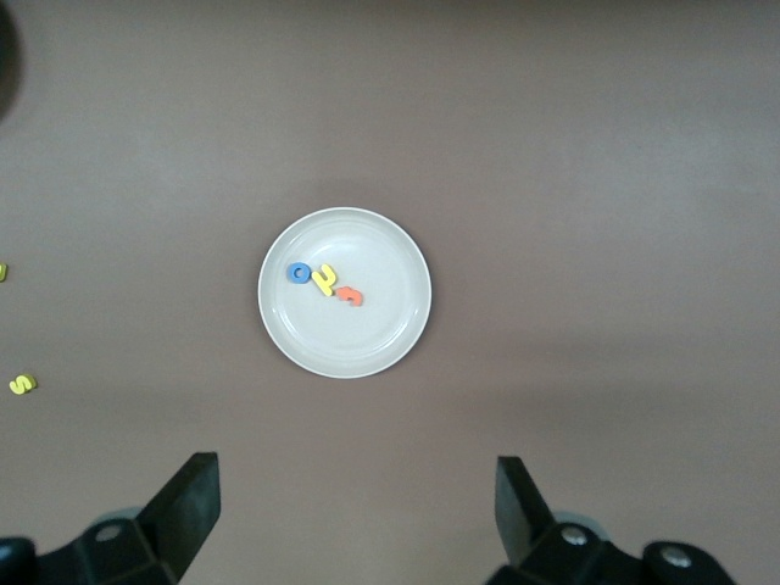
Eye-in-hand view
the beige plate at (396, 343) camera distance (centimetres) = 56.3
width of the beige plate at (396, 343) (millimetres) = 201
